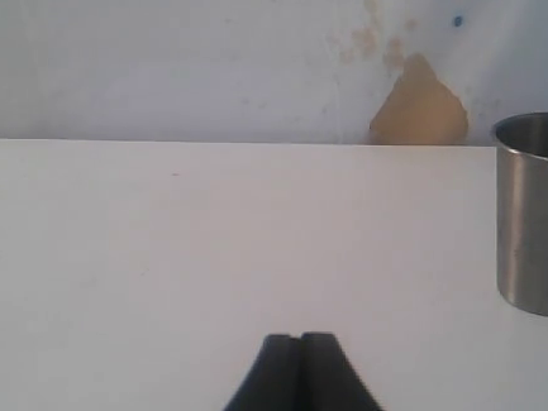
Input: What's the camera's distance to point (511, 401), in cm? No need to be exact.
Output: 36 cm
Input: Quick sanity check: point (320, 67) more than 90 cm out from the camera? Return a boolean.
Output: false
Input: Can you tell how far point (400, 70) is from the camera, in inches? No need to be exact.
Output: 27 in
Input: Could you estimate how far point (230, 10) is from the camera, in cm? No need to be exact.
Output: 68 cm
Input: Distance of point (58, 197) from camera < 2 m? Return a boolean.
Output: true
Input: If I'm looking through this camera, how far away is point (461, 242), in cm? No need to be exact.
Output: 53 cm
